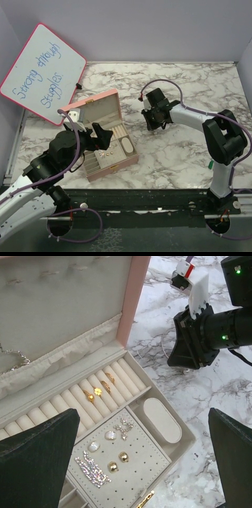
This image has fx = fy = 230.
What's the z-distance of the open pink box near (137,287) from the camera?
Somewhere near 0.254 metres.

Where does the open pink box near (137,287) sit laterally compared with the fingertips?
Close to 0.009 metres to the left.

